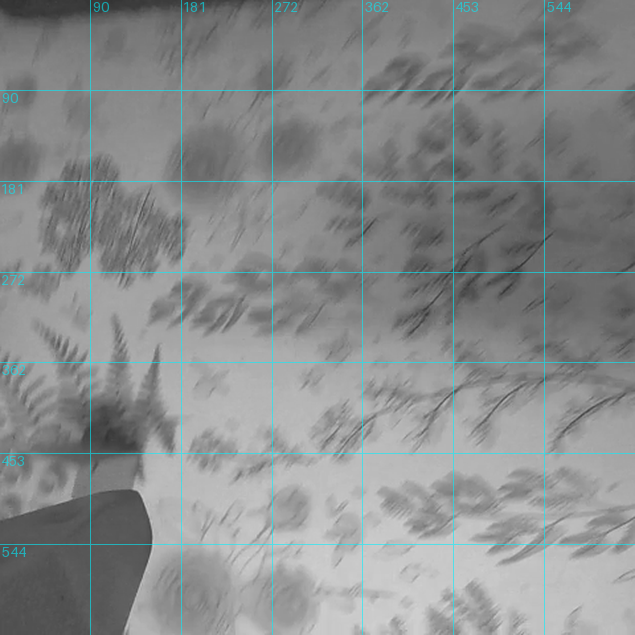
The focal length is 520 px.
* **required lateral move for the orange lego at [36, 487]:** Left.
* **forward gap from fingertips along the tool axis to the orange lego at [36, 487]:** 8 centimeters.
